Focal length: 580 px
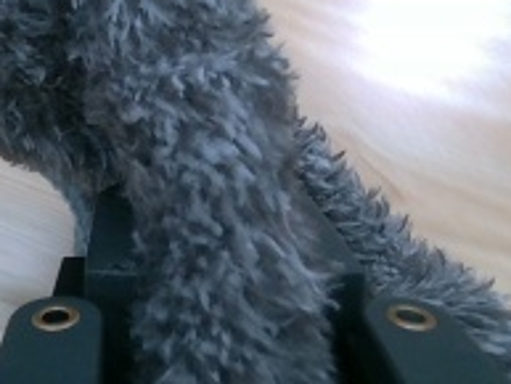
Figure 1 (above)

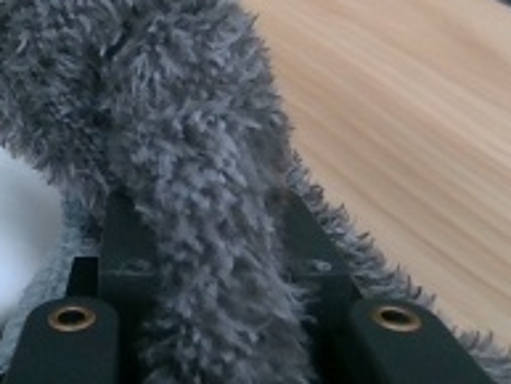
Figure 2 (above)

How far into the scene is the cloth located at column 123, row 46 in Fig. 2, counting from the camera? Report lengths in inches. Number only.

3.6

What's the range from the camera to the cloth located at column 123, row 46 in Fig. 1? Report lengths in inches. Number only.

3.2

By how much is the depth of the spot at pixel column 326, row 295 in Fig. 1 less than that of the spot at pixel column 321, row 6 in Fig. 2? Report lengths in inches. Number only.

9.7

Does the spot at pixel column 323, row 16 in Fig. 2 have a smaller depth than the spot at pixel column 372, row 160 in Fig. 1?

No.

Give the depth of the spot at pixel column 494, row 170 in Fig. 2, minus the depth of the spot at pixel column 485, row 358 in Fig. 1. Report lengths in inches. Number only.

8.3

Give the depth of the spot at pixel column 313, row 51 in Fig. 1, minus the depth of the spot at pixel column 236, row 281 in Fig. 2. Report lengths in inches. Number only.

5.3

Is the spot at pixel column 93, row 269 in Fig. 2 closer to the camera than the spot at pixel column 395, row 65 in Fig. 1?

Yes.

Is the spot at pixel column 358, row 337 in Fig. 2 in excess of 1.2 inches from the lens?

Yes.

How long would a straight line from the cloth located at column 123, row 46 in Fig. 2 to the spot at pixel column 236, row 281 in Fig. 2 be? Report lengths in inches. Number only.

1.7

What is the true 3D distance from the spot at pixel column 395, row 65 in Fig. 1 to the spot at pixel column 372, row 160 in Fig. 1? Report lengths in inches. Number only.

1.7

